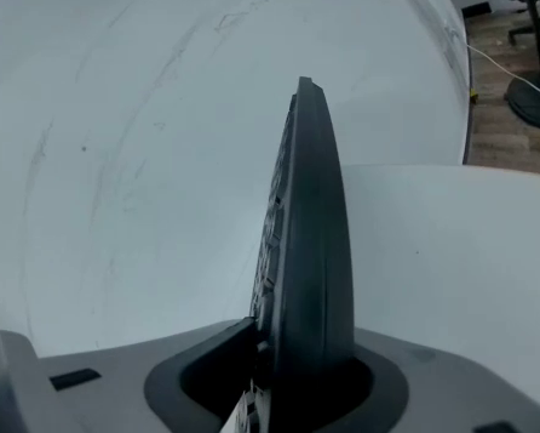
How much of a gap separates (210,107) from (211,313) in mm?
269

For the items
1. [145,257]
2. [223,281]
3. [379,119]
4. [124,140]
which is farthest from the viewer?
[379,119]

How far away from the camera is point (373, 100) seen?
0.261 metres

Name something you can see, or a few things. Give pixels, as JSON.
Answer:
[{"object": "keyboard", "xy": [310, 244]}]

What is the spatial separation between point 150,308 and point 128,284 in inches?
1.77

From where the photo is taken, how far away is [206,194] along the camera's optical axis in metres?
0.211

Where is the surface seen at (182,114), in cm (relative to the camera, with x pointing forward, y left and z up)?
(18.6, 9.9, 11.7)

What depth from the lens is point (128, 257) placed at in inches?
7.39

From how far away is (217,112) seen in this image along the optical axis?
0.199 metres

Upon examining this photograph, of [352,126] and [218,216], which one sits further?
[352,126]

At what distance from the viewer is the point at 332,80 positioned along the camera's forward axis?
0.786 feet

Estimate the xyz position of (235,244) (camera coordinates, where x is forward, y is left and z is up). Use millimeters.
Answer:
(232, 45, -36)

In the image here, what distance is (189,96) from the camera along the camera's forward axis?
185 millimetres

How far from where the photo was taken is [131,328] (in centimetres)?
19.7

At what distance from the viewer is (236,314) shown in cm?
24.7

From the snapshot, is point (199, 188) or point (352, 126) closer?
point (199, 188)

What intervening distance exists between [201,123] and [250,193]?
0.101 metres

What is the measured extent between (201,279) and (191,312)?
0.055 metres
